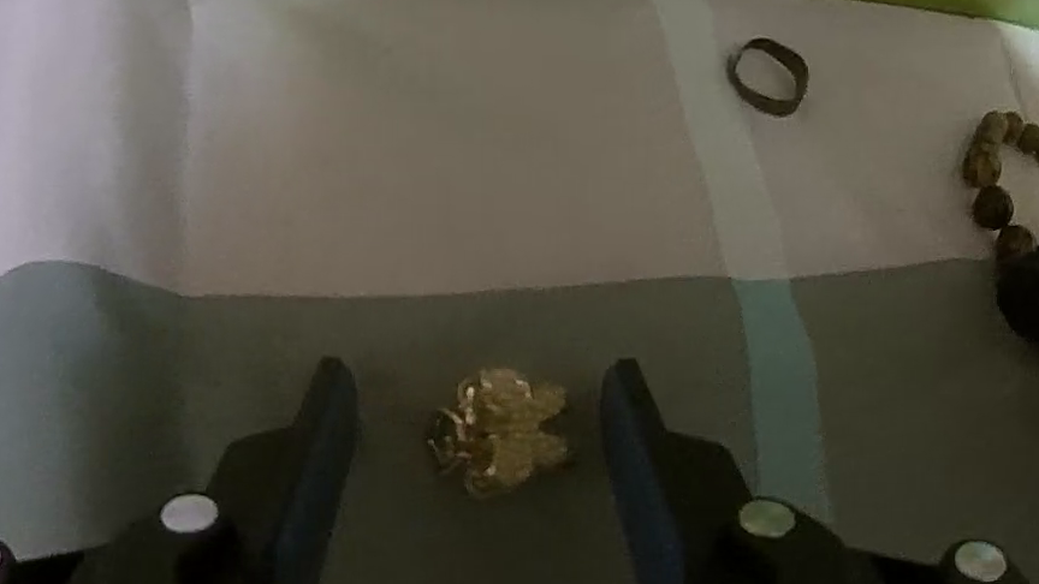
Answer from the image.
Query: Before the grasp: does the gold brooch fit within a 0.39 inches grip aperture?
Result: no
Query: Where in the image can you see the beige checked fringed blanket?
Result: no beige checked fringed blanket visible
